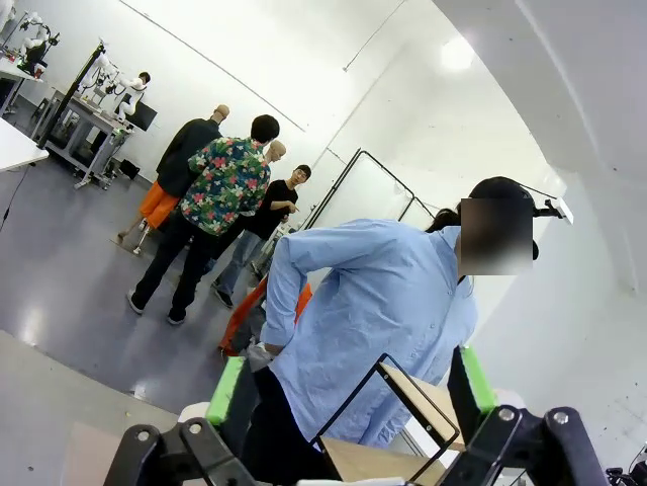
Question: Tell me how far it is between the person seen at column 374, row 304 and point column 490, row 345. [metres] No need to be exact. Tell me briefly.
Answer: ~1.8 m

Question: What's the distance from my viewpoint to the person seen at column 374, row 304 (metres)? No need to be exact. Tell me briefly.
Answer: 0.9 m or so.

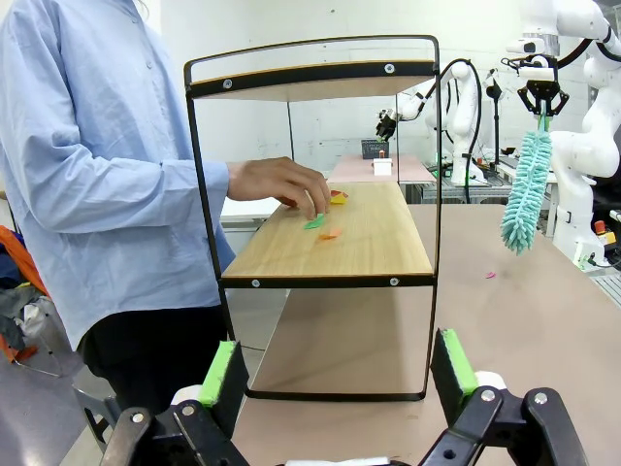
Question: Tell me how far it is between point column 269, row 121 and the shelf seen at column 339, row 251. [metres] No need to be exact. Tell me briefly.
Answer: ~3.3 m

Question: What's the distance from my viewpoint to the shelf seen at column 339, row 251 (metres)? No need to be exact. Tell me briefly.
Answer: 0.4 m or so.

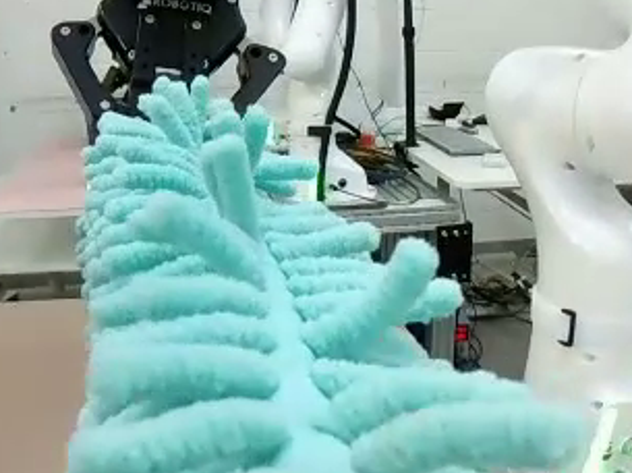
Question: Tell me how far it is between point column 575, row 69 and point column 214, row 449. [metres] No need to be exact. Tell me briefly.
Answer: ~0.6 m

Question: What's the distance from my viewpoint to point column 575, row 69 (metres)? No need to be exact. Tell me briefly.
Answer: 0.6 m or so.

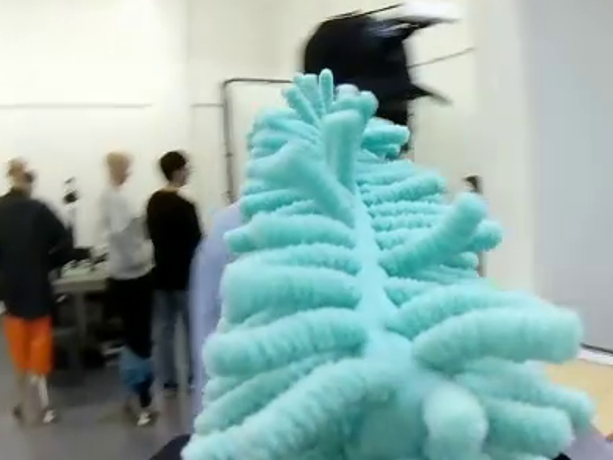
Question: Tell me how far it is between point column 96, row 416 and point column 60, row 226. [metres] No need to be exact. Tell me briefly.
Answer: ~1.4 m

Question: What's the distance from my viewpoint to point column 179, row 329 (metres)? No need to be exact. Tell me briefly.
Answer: 3.5 m or so.

